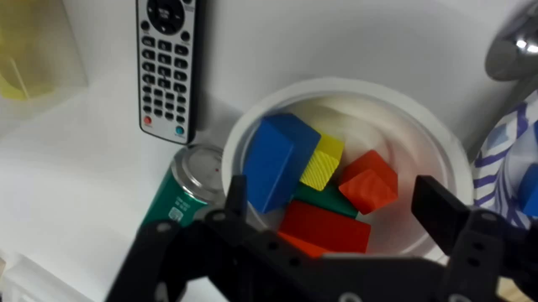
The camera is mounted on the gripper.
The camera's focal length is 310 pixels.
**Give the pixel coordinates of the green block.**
(x=325, y=200)

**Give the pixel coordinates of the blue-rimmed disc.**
I'd need a view that shows the blue-rimmed disc, and this one doesn't.

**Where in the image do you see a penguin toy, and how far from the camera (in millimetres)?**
I don't see the penguin toy anywhere in the frame.

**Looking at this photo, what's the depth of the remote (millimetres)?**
231 mm from the camera.

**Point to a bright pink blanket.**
No bright pink blanket in view, so I can't say.

